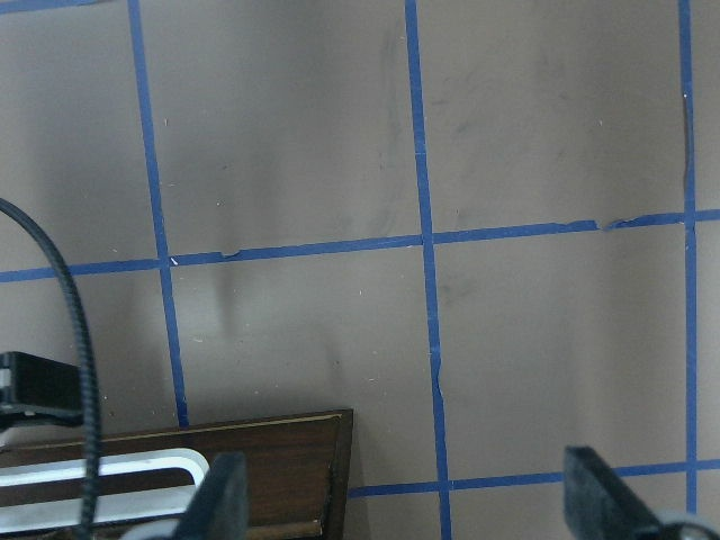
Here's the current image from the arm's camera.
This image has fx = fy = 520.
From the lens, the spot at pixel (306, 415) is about 49.4 centimetres away.
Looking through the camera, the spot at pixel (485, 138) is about 46.9 centimetres away.
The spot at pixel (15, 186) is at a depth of 47.8 centimetres.
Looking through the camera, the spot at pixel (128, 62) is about 46.4 centimetres away.
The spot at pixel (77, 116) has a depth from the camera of 47.0 centimetres.
